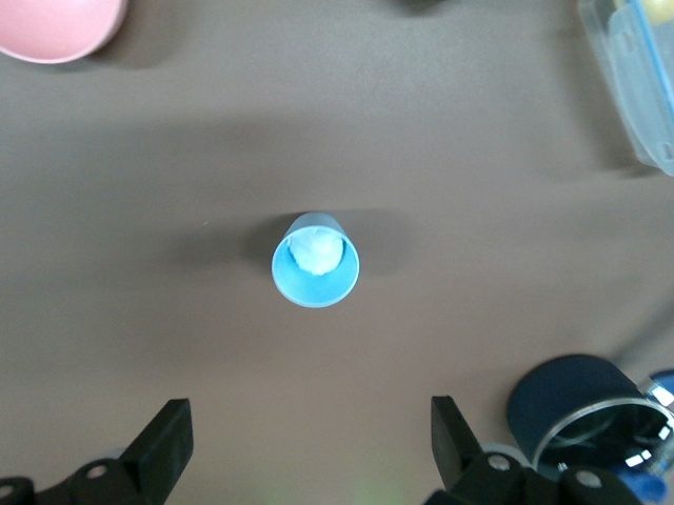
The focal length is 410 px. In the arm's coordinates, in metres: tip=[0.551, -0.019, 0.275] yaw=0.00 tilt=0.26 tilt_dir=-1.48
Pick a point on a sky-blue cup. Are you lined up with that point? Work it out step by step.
Sky-blue cup: at (308, 289)
Where the gripper would land: (318, 226)
Error right in the picture: about -0.012 m
Error up in the picture: about -0.059 m
Picture right, in the arm's axes = (cos(yaw), sin(yaw)) = (cos(0.00), sin(0.00)) = (1.000, 0.000)
Picture up, in the arm's axes = (-sin(yaw), cos(yaw)) = (0.000, 1.000)
Move = error right * picture right + error up * picture up = -0.012 * (1.000, 0.000) + (-0.059) * (0.000, 1.000) = (-0.012, -0.059) m
Goal = tip + move = (0.551, -0.019) + (-0.012, -0.059) = (0.539, -0.078) m
Length of the move = sqrt((-0.012)^2 + (-0.059)^2) = 0.060 m
Lined up (within 0.02 m)? 0.060 >= 0.02, so no
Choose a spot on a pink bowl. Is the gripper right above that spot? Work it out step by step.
Pink bowl: at (40, 31)
Where the gripper would land: (318, 226)
Error right in the picture: about -0.228 m
Error up in the picture: about 0.168 m
Picture right, in the arm's axes = (cos(yaw), sin(yaw)) = (cos(0.00), sin(0.00)) = (1.000, 0.000)
Picture up, in the arm's axes = (-sin(yaw), cos(yaw)) = (0.000, 1.000)
Move = error right * picture right + error up * picture up = -0.228 * (1.000, 0.000) + 0.168 * (0.000, 1.000) = (-0.228, 0.168) m
Goal = tip + move = (0.551, -0.019) + (-0.228, 0.168) = (0.323, 0.149) m
Length of the move = sqrt((-0.228)^2 + 0.168^2) = 0.283 m
Lined up (within 0.02 m)? 0.283 >= 0.02, so no
